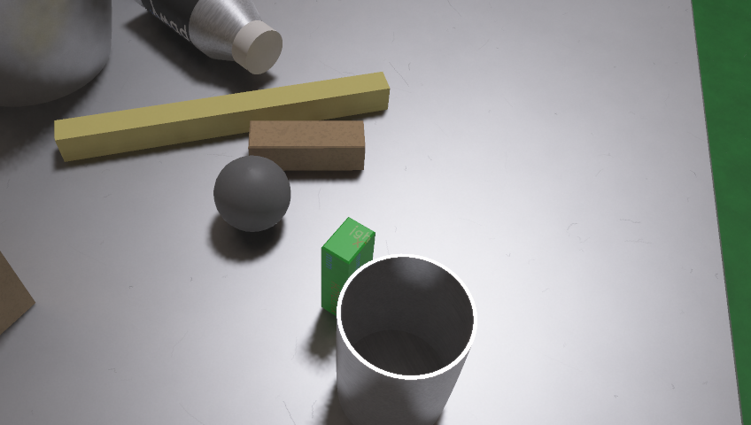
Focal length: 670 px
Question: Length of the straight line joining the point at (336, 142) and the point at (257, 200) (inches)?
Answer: 2.6 inches

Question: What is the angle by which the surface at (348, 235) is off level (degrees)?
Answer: 0°

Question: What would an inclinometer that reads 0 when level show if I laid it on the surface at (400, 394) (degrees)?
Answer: 90°

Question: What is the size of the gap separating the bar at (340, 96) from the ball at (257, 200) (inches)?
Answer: 1.7 inches

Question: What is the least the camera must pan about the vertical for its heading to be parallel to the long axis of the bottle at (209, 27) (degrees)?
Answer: 52°

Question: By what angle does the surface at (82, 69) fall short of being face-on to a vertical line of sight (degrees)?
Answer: 75°

